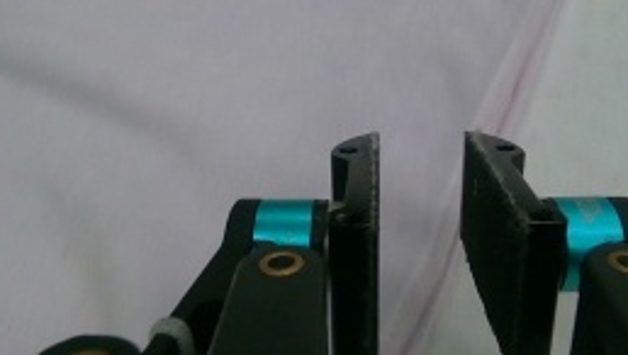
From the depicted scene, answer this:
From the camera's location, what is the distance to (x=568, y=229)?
2.83 inches

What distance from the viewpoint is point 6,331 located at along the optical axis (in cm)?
16.2

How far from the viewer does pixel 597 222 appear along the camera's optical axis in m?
0.07

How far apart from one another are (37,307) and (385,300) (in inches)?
4.02

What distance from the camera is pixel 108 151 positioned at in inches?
7.60

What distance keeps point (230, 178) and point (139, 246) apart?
34 mm

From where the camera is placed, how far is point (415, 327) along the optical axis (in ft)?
0.44

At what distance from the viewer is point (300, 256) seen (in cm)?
7.0

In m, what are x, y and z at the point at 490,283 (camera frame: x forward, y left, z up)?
(0.087, -0.030, -0.018)

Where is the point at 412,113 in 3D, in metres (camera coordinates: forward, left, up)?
(0.172, -0.033, 0.021)

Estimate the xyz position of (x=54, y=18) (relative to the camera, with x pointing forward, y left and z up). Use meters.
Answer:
(0.249, 0.117, 0.073)

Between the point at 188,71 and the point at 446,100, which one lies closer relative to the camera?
the point at 446,100

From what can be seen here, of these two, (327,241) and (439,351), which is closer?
(327,241)

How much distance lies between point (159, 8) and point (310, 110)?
0.10 m

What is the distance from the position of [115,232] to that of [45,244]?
23 mm

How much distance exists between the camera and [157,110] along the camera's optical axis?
0.20 metres

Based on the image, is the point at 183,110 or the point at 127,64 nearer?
the point at 183,110

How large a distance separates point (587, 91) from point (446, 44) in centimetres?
5.1

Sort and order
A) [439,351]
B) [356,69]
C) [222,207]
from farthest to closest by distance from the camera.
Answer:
1. [356,69]
2. [222,207]
3. [439,351]

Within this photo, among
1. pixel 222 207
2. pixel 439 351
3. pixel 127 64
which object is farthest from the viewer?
pixel 127 64

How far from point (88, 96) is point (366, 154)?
156 mm

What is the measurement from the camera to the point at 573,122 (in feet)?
0.51

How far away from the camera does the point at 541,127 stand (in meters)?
0.16
